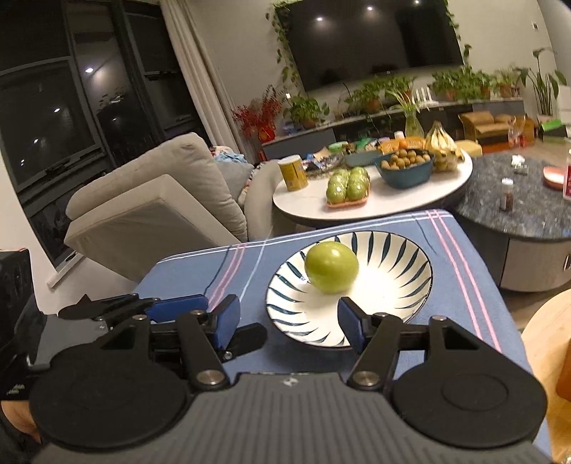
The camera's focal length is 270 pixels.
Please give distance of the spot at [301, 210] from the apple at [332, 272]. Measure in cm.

56.6 centimeters

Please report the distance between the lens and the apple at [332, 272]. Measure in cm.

27.7 centimeters

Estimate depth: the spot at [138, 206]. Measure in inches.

21.4 inches

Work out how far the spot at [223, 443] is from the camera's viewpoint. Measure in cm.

3.6 centimeters

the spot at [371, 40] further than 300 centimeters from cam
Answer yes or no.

no

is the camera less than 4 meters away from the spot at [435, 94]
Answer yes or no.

yes

